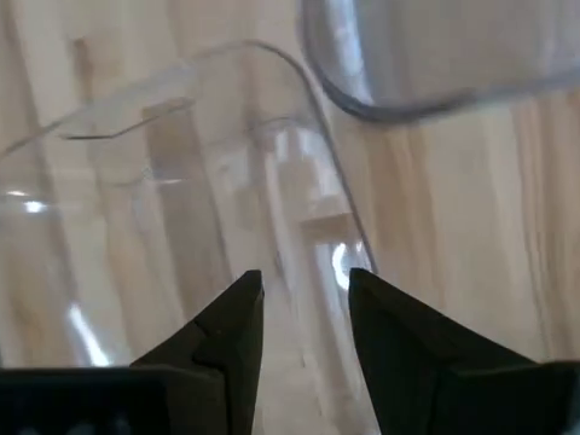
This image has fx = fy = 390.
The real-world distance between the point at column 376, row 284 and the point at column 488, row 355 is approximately 3.5 cm.
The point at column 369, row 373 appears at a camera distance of 8.9 cm.
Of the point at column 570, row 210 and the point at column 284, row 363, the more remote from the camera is the point at column 284, row 363.
